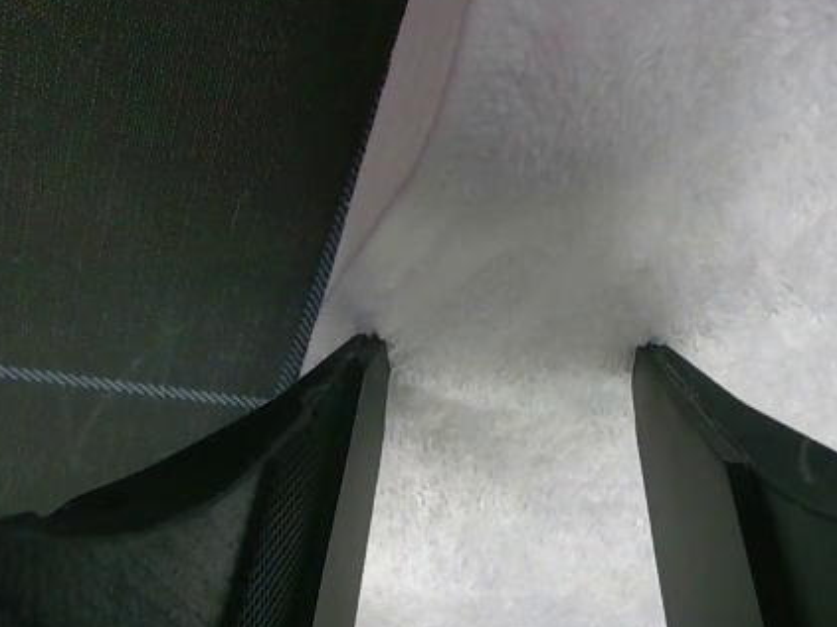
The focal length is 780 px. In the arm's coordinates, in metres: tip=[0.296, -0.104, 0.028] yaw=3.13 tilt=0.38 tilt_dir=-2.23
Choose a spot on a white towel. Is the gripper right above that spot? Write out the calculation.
White towel: pixel (725, 107)
Going straight down, the gripper lands at: (508, 356)
Gap right in the picture ≈ 0.038 m
Gap up in the picture ≈ 0.046 m
Picture right, in the arm's axes = (cos(yaw), sin(yaw)) = (cos(3.13), sin(3.13)) = (-1.000, 0.012)
Picture up, in the arm's axes = (-sin(yaw), cos(yaw)) = (-0.012, -1.000)
Move = gap right · picture right + gap up · picture up = 0.038 · (-1.000, 0.012) + 0.046 · (-0.012, -1.000) = (-0.039, -0.046) m
New position = tip + move = (0.296, -0.104) + (-0.039, -0.046) = (0.257, -0.150) m
Distance to move = √((-0.039)² + (-0.046)²) = 0.060 m
Lined up (within 0.02 m)? 0.060 ≥ 0.02, so no
